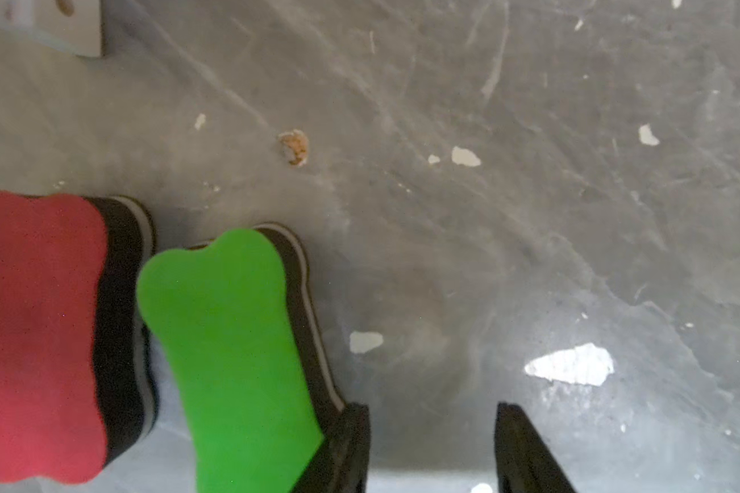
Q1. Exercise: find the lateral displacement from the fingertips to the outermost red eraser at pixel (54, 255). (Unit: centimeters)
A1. 9.8 cm left, approximately.

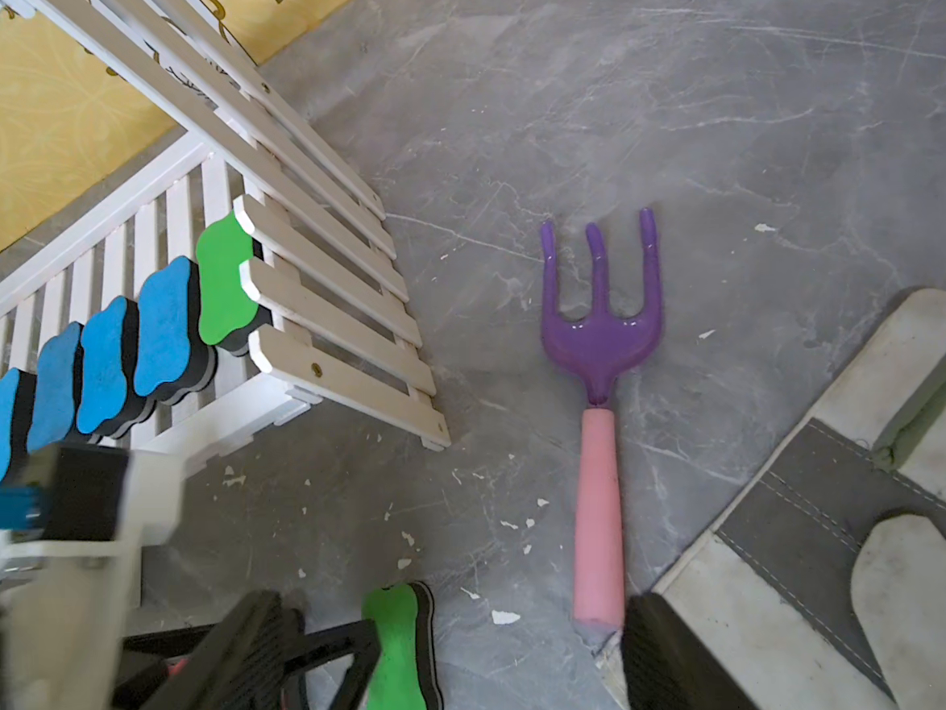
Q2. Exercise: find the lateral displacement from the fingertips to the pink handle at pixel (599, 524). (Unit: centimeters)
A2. 8.0 cm right, approximately.

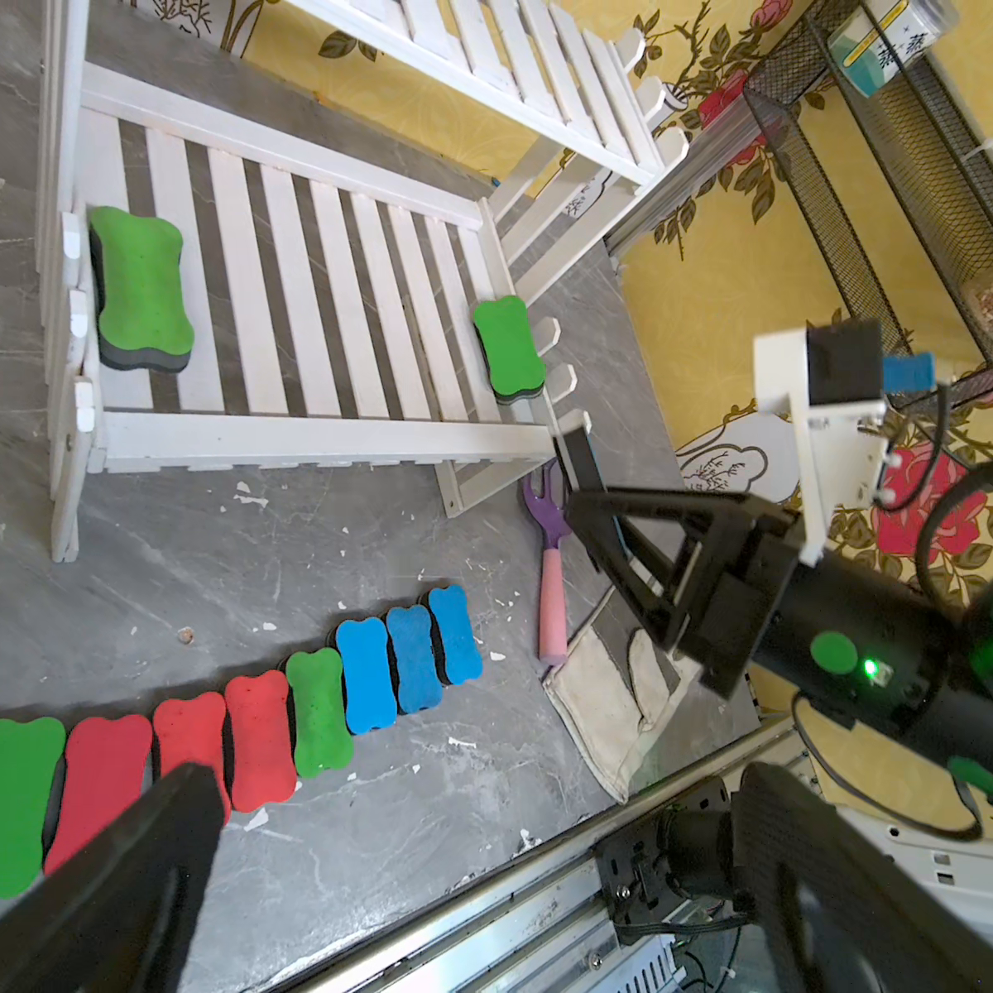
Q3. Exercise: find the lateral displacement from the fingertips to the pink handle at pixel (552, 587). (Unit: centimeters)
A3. 7.9 cm right, approximately.

